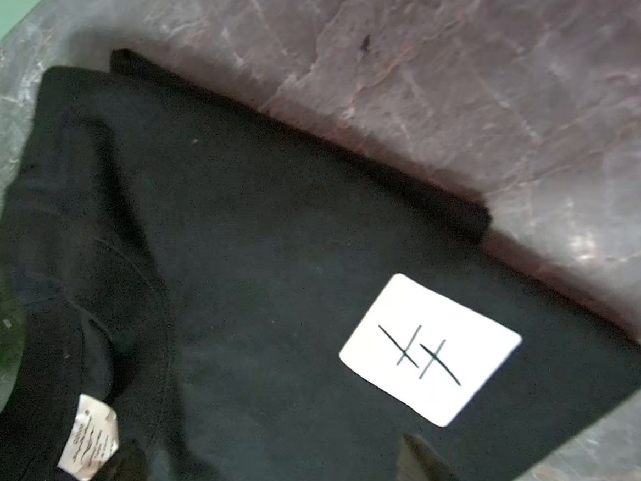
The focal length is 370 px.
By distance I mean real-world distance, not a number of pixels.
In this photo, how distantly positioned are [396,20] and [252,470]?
0.634 feet

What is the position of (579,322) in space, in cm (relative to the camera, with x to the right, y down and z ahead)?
(8.9, 2.7, 14.5)

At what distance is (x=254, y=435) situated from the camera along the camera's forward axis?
0.17m

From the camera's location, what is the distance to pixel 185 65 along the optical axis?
145 millimetres

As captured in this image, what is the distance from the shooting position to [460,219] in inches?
5.73

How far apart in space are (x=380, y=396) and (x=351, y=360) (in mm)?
20

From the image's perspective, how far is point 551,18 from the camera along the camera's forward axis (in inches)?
4.83

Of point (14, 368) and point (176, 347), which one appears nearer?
point (176, 347)

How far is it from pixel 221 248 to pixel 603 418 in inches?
6.57

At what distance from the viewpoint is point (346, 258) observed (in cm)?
14.6

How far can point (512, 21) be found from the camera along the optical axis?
0.408ft

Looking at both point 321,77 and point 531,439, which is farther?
point 531,439

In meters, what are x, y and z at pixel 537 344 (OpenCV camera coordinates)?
(0.077, 0.036, 0.147)

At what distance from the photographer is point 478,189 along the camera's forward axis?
0.14 meters

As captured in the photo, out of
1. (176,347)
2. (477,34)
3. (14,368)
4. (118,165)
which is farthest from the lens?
(14,368)

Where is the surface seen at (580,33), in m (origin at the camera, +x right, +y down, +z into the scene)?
(0.075, -0.056, 0.123)

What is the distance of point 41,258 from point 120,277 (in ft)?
0.13

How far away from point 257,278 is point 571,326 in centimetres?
11.4

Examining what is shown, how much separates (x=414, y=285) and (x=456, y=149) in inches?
1.87

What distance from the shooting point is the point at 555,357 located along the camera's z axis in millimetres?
148

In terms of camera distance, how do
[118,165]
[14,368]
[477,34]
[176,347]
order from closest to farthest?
[477,34], [118,165], [176,347], [14,368]

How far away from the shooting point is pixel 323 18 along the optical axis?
13.2 cm

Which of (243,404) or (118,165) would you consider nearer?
(118,165)
